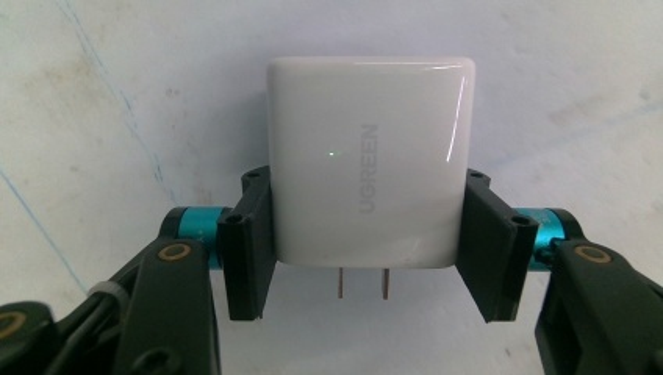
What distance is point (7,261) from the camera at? 12.9cm
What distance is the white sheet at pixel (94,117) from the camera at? 11.2cm
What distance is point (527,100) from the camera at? 10.5cm
